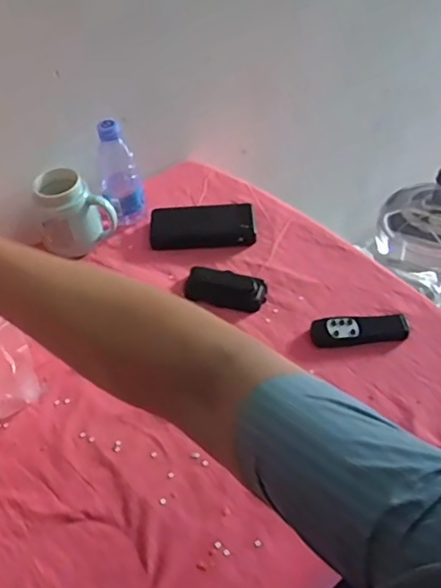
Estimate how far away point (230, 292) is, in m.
0.731
